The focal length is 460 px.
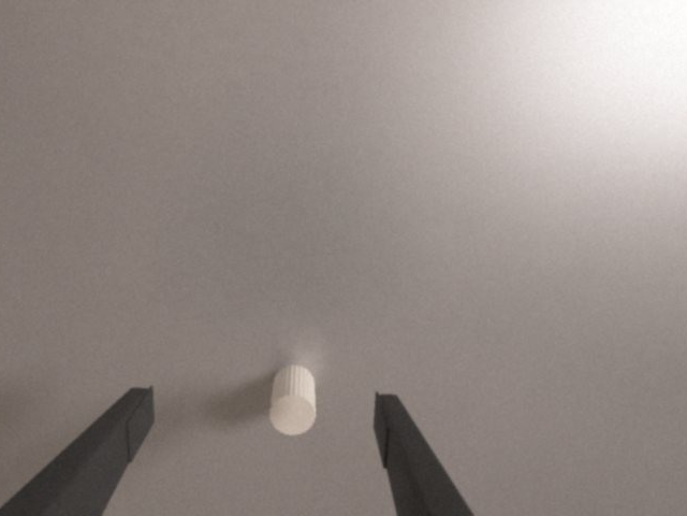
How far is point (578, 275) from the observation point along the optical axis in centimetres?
18.3

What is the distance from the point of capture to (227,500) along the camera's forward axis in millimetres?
197

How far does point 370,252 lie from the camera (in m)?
0.174

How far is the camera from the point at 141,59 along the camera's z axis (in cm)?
15.0

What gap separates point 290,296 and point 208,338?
0.120 ft

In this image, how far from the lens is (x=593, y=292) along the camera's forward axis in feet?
0.609

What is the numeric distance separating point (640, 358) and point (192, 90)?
20.0 centimetres

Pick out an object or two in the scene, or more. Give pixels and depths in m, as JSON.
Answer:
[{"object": "cap", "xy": [293, 400], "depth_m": 0.162}]

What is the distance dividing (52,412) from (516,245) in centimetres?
19.6

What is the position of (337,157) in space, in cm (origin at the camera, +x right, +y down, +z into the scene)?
(-0.3, -3.6, 16.4)

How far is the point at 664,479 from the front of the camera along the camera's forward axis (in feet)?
0.691

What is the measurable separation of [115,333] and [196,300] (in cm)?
3.6

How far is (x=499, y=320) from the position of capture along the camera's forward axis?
0.185 m

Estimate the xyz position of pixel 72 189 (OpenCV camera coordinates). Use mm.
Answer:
(-98, -25, 159)

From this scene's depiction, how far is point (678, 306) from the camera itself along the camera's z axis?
19.0 cm
